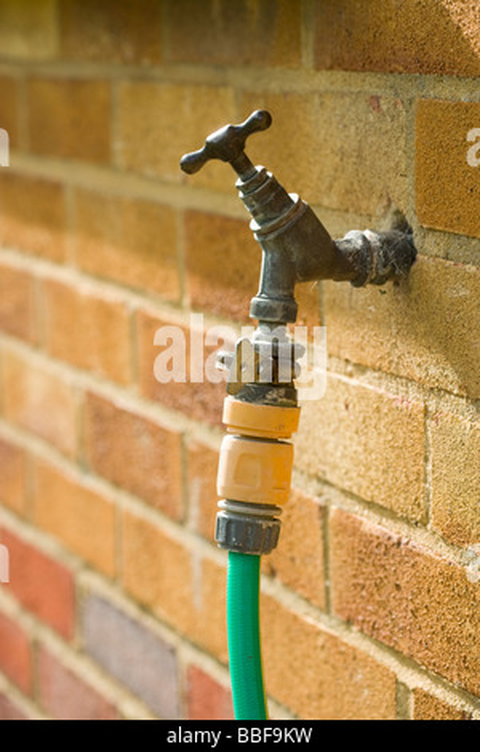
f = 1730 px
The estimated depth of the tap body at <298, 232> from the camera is eight hundred seventy-eight millimetres.
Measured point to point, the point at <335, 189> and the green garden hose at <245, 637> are two hundred sixty-one millimetres apart.
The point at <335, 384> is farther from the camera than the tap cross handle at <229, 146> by one hundred forty-nine millimetres.
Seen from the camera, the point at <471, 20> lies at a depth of eight hundred sixty-five millimetres.
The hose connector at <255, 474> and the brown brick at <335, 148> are two hundred seven millimetres apart.
